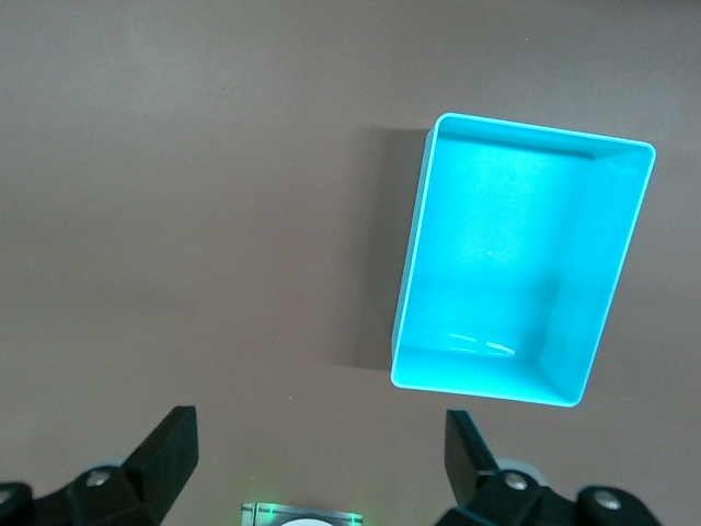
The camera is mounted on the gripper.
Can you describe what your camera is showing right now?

An empty bright blue bin sits on a plain grey-brown surface, with two black gripper fingers and part of a clear, green-edged piece visible along the bottom edge.

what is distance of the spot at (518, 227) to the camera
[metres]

0.570

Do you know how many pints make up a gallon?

There are eight pints in a gallon.

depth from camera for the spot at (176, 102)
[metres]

0.526

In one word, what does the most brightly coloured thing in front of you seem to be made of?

Plastic

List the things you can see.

Blue bin, black gripper fingers, clear green-edged piece, grey-brown surface

